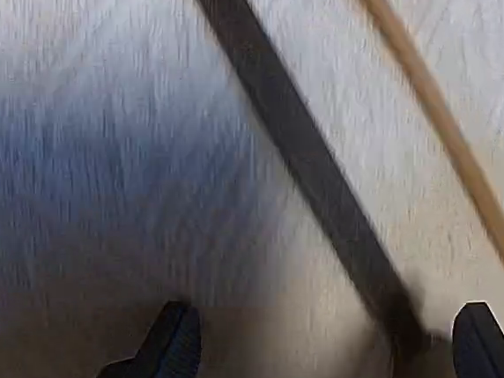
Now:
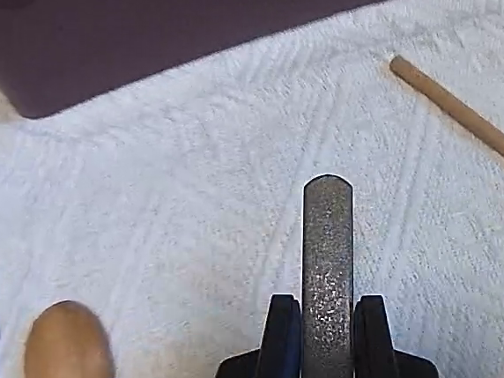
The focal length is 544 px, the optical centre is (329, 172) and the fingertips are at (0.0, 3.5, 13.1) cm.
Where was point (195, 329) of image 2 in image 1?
out of view
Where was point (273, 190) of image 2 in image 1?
out of view
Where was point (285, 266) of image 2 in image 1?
[81, 69]
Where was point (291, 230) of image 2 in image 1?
[101, 23]
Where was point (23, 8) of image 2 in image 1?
out of view
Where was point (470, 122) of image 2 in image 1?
out of view
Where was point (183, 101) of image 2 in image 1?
out of view
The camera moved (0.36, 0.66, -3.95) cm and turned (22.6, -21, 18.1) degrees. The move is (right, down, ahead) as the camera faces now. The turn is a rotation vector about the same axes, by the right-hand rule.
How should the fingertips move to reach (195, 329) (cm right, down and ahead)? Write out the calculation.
Same point in image 1: out of view, so can't triangulate
Depth ≈ 15.3 cm
Right of the camera ≈ -4.0 cm
Down from the camera ≈ 4.6 cm
Offset = (right, down, depth) - fingertips = (-4.0, 4.6, 15.3) - (0.0, 3.5, 13.1) = (-4.0, 1.1, 2.2) cm
Is that point where the fingertips would close? no
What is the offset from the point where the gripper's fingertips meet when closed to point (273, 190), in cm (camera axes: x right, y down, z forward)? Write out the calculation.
Same point in image 1: out of view, so can't triangulate
Depth ≈ 17.7 cm
Right of the camera = (x - centre x) × depth / focal length = (273 - 329) × 17.7 / 544 = -1.8 cm
Down from the camera = (y - centre y) × depth / focal length = (190 - 172) × 17.7 / 544 = 0.6 cm
Offset = (right, down, depth) - fingertips = (-1.8, 0.6, 17.7) - (0.0, 3.5, 13.1) = (-1.8, -2.9, 4.6) cm
Is that point where the fingertips would close? no
